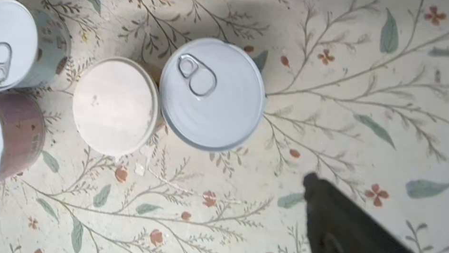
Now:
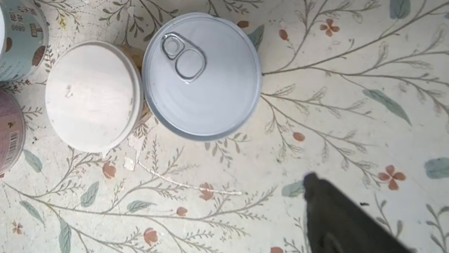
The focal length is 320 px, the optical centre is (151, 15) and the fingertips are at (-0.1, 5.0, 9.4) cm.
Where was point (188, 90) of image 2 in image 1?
[199, 106]
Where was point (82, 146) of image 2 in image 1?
[105, 150]
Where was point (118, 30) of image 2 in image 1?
[135, 47]
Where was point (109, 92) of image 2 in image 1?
[131, 103]
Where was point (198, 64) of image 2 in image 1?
[209, 83]
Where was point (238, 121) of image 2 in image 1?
[243, 136]
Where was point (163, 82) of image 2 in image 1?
[177, 97]
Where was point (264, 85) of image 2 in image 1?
[266, 105]
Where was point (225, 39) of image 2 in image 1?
[233, 62]
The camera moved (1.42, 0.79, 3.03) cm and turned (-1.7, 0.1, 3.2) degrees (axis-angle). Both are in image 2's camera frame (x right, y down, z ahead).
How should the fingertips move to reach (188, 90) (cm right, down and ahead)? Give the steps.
In image 1: (199, 106)
Lens distortion: small
Corrected for the turn = (199, 106) rotated by (1.7, -0.1, -3.2) degrees = (203, 93)
Disparity in x = 203 - 188 = 15 px
Pixels from centre = 203 - 151 = 52 px
Depth = (focal length × move right - pixels from centre × move ahead) / disparity = (320 × 1.42 - 52 × 3.03) / 15 = (454.4 - 157.56) / 15 = 296.84 / 15 = 19.8 cm
Right of the camera ≈ 2.3 cm
Down from the camera ≈ 4.4 cm
From the fingertips = (right, down, depth) - fingertips = (2.3, 4.4, 19.8) - (-0.1, 5.0, 9.4) = (2.4, -0.6, 10.4) cm
Would the fingertips close on that exact spot? no
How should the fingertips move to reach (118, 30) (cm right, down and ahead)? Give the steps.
In image 1: (135, 47)
Lens distortion: small
Corrected for the turn = (135, 47) rotated by (1.7, -0.1, -3.2) degrees = (136, 38)
Disparity in x = 136 - 118 = 18 px
Pixels from centre = 136 - 151 = -15 px
Depth = (focal length × move right - pixels from centre × move ahead) / disparity = (320 × 1.42 - (-15) × 3.03) / 18 = (454.4 - (-45.45)) / 18 = 499.85 / 18 = 27.8 cm
Right of the camera = (x - centre x) × depth / focal length = (118 - 151) × 27.8 / 320 = -2.9 cm
Down from the camera = (y - centre y) × depth / focal length = (30 - 15) × 27.8 / 320 = 1.3 cm
From the fingertips = (right, down, depth) - fingertips = (-2.9, 1.3, 27.8) - (-0.1, 5.0, 9.4) = (-2.8, -3.7, 18.4) cm
Would the fingertips close on that exact spot? no
